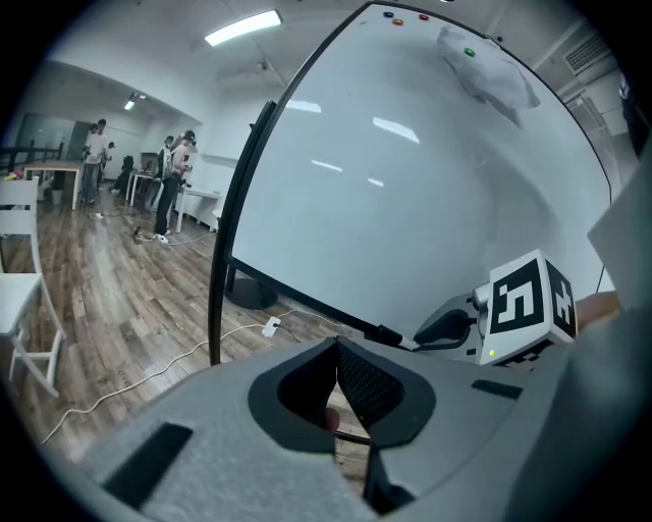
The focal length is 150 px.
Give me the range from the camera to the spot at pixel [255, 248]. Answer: 26.5 centimeters.
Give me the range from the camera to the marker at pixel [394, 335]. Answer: 19.8 centimeters.
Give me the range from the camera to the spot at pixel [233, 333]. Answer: 97.2 centimeters.
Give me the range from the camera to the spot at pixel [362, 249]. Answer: 22.9 centimeters.
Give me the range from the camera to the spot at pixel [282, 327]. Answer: 121.6 centimeters.
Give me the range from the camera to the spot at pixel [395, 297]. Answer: 23.2 centimeters.
